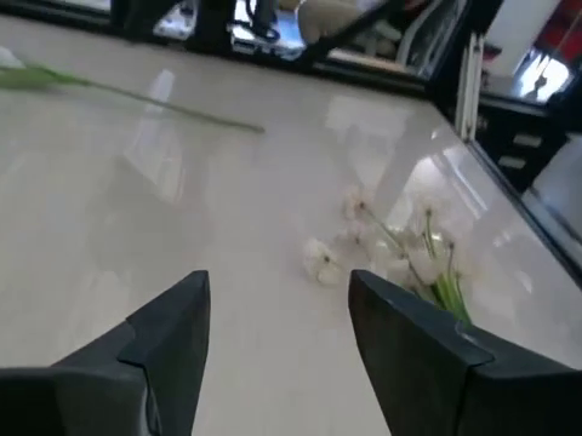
Lateral offset direction of the white blossom spray near <399, 247> relative to the TCP: left or right?
right
